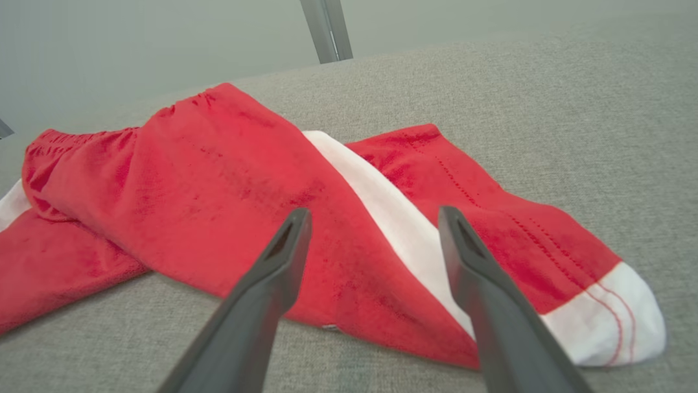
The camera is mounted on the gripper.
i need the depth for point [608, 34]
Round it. 0.26 meters
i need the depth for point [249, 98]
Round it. 0.21 meters
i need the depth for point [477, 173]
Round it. 0.17 meters
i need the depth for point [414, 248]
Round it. 0.13 meters
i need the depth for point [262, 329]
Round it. 0.07 meters
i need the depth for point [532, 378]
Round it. 0.06 meters
